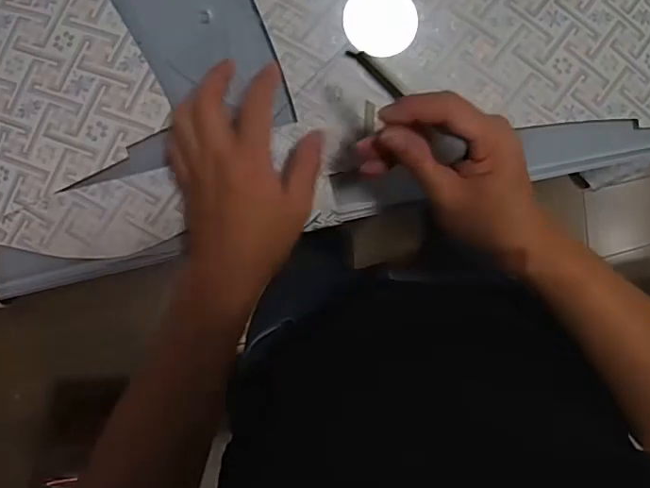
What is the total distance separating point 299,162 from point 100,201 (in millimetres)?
179

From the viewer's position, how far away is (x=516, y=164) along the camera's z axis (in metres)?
0.358

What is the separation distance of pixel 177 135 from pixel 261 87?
0.236 feet

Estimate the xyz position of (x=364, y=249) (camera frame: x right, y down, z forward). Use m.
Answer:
(0.090, 0.013, 1.326)

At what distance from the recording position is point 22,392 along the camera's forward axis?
1.472m

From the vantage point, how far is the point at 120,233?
0.481 metres

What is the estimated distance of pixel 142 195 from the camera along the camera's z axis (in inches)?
18.67

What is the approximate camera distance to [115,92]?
453 millimetres

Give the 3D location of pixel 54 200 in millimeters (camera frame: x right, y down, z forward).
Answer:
(-237, -39, 470)

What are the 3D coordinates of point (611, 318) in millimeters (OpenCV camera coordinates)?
(194, 50, 356)

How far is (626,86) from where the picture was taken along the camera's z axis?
1.573 feet

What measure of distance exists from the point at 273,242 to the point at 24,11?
11.92 inches

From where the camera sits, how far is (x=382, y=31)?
1.658 m

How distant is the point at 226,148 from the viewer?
0.400m

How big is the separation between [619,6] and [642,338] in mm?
313

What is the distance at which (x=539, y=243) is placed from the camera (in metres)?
0.367
